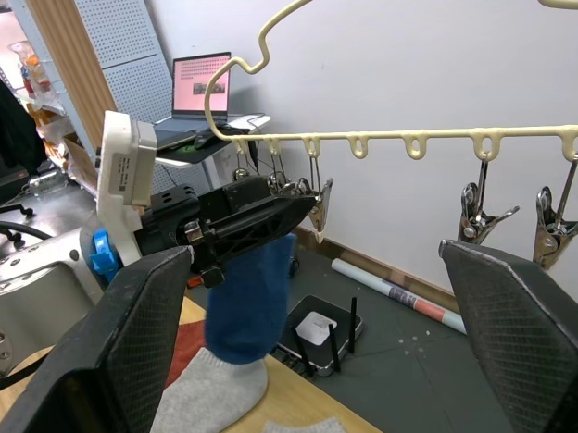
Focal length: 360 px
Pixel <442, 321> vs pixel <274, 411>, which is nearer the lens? Pixel <274, 411>
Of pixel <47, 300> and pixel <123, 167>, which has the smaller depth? Pixel <123, 167>
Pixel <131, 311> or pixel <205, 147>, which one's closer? Pixel <131, 311>
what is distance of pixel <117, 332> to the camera 6.2 centimetres
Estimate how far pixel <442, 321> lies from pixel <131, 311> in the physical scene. 127.2 centimetres
